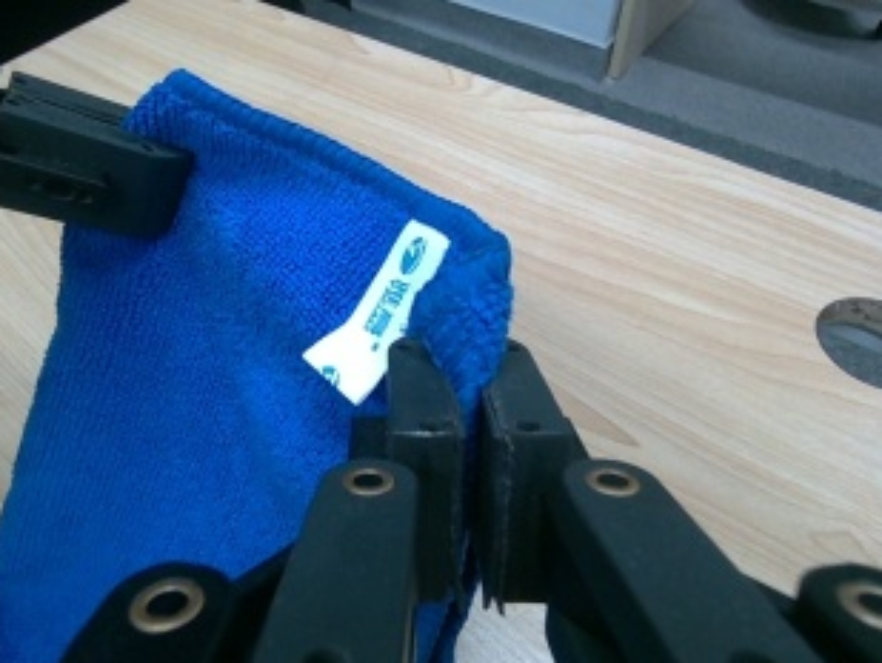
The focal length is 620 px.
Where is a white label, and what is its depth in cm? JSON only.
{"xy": [346, 355], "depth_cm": 10.3}
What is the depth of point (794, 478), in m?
0.225
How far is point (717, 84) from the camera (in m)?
1.358
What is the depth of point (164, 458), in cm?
15.1
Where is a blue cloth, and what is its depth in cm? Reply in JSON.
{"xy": [186, 427], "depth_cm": 14.9}
